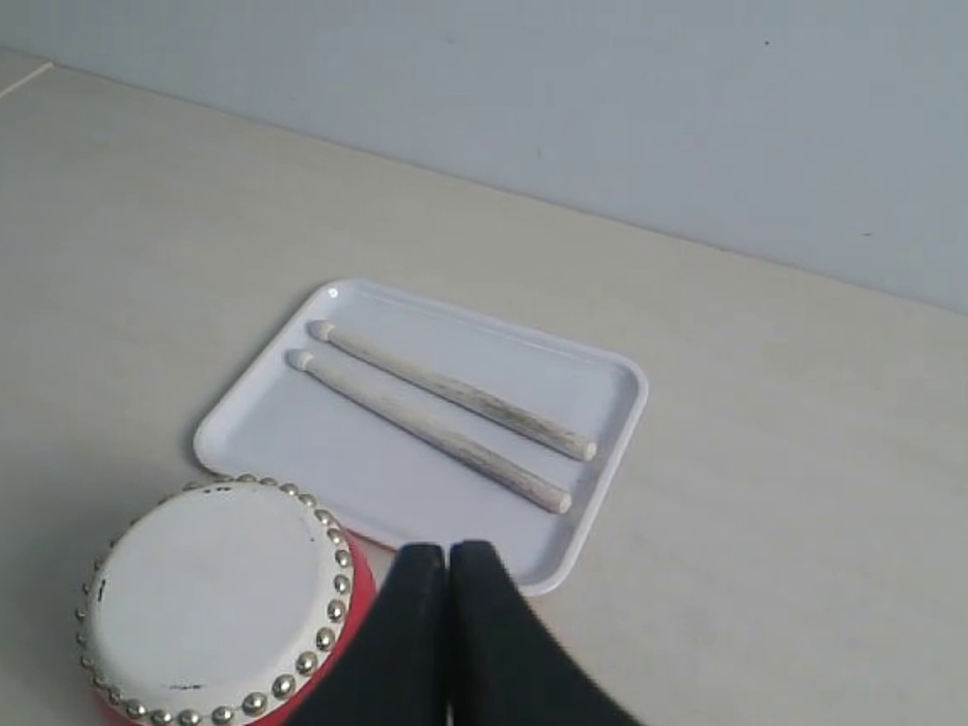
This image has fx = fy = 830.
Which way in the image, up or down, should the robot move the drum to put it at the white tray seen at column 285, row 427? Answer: up
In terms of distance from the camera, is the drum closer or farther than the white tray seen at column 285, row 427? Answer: closer
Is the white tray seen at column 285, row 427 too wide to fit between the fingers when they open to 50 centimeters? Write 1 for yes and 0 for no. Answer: 0
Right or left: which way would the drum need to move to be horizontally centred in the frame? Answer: right
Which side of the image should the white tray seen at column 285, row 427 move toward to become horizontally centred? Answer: right
